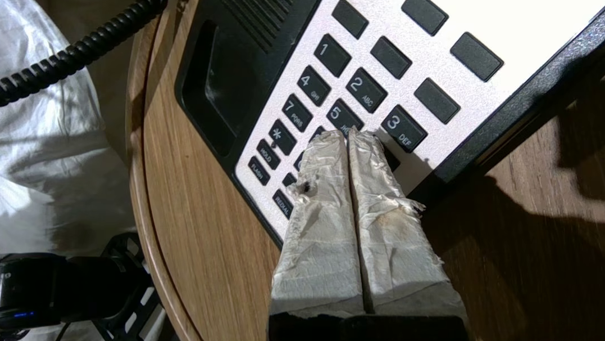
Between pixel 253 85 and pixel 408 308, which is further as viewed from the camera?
pixel 253 85

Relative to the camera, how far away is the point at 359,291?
2.83 inches

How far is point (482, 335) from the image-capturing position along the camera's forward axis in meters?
0.16

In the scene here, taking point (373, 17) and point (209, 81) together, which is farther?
point (209, 81)

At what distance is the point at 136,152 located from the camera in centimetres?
32.9

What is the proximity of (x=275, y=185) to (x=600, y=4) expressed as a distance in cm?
13.7

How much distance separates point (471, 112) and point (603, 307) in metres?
0.10

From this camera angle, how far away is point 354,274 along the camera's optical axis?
7.5 cm

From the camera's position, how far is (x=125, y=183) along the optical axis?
1.920 feet

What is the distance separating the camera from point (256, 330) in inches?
10.19

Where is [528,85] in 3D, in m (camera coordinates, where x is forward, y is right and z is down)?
(0.097, 0.062, -0.023)

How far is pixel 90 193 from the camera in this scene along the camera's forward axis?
557 mm

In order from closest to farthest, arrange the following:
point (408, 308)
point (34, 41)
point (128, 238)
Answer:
point (408, 308) < point (34, 41) < point (128, 238)

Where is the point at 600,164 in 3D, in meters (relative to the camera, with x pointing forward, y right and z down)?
(0.125, 0.107, -0.002)

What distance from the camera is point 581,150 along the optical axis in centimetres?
12.8

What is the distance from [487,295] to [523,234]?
0.03 meters

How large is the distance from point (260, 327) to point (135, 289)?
37.3 centimetres

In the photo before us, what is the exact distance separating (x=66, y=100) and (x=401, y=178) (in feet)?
1.44

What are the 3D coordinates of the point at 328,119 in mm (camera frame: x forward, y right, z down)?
(144, 10, -21)

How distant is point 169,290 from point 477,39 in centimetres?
30.3

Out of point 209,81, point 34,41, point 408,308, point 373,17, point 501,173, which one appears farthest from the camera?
point 34,41

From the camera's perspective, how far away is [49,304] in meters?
0.44

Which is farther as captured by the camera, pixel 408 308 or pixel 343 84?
pixel 343 84
